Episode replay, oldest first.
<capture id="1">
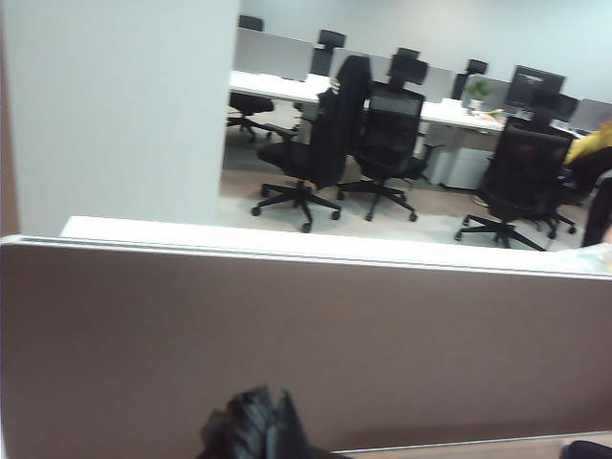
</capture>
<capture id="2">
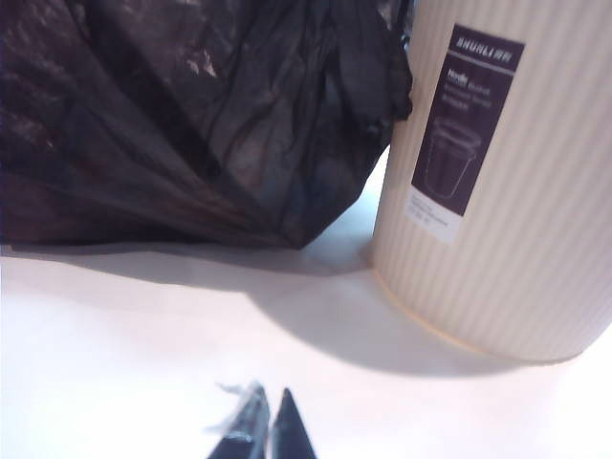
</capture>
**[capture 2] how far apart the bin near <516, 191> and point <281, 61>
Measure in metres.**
Approximately 0.14 m

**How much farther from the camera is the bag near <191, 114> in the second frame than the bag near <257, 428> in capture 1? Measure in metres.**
0.18 m

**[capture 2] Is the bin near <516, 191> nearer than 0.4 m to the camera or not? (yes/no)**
Yes

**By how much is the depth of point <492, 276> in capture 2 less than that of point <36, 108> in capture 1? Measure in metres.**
1.16 m

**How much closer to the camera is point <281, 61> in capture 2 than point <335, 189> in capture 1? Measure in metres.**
3.57 m

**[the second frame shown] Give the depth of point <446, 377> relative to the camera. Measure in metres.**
Approximately 0.28 m

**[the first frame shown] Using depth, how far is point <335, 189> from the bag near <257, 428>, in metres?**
Approximately 3.75 m

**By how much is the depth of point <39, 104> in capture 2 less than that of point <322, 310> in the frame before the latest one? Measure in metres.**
0.23 m

